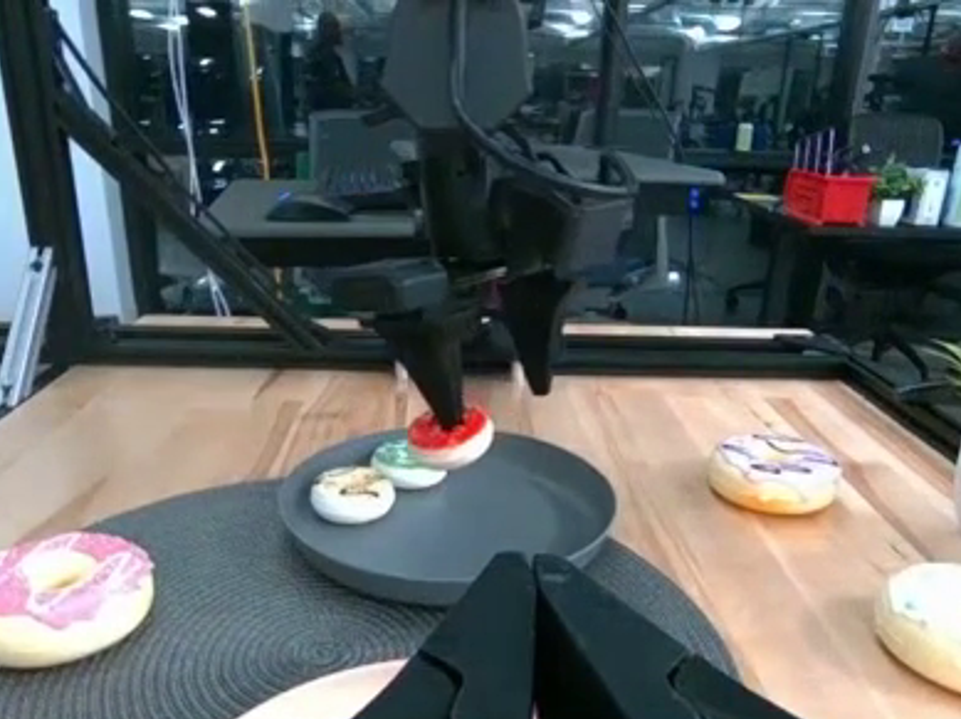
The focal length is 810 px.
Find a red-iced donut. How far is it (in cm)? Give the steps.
Pixel: (450, 448)
Endpoints: (411, 444), (492, 435)
Size in the image = √((492 - 411)² + (444 - 435)²) = 81 px
Physical size ≈ 4.5 cm
Depth = focal length · physical size / size in the image = 810 · 4.5 / 81 = 45.0 cm
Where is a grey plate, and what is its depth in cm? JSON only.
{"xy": [527, 502], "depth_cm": 49.7}
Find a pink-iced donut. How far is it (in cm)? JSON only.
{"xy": [55, 596], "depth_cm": 35.3}
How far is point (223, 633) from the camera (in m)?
0.38
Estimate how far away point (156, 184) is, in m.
0.68
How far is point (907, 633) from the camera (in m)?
0.36
